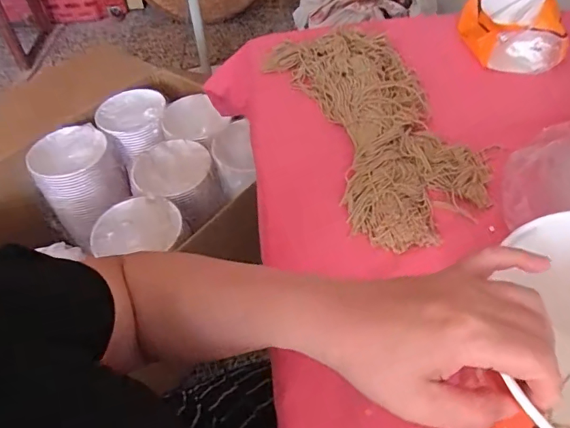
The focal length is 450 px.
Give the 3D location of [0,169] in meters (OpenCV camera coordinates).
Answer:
(-0.655, -0.106, 1.074)

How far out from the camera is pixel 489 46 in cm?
61.4

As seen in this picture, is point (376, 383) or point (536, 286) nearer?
point (376, 383)

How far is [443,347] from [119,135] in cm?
99.7

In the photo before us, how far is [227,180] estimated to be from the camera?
91.8 cm

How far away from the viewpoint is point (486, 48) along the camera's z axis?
0.62 m

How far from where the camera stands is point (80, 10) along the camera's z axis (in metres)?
2.42

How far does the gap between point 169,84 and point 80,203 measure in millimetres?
411

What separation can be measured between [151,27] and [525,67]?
6.689 ft

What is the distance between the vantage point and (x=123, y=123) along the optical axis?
107.3 cm

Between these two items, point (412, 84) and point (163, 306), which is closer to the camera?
point (163, 306)

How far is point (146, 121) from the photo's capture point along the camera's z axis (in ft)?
3.49

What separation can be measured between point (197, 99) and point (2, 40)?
63.86 inches

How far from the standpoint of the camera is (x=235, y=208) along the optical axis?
3.059 ft

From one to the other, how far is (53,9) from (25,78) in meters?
0.60

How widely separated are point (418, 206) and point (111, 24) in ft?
7.95

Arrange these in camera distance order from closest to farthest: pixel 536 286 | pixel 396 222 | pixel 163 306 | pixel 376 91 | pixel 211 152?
pixel 163 306 → pixel 536 286 → pixel 396 222 → pixel 376 91 → pixel 211 152

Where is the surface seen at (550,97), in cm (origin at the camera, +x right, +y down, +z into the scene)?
(37.9, -16.6, 61.9)

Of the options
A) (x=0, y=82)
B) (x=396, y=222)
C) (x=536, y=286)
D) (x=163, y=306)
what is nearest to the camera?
(x=163, y=306)

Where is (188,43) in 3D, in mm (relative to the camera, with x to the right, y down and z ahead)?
(-463, -830, 2170)

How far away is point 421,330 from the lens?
0.728ft

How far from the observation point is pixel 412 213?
0.44 meters

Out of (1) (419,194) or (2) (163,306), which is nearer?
(2) (163,306)
